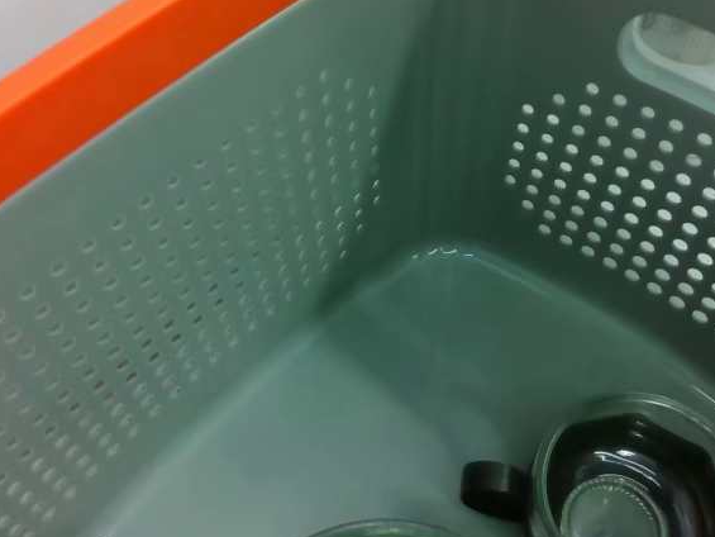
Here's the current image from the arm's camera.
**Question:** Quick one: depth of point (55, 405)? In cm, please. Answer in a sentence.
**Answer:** It's roughly 24.4 centimeters from the lens.

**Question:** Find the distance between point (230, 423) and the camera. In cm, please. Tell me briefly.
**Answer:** About 32.8 centimeters.

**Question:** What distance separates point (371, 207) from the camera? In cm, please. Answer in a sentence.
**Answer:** The camera is 32.3 centimeters from point (371, 207).

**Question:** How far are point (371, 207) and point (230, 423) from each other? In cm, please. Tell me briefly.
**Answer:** Roughly 11.0 centimeters.

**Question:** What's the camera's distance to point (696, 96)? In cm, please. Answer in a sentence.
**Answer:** It's 25.1 centimeters away.

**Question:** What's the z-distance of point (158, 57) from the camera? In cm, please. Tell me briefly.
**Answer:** 19.3 centimeters or so.

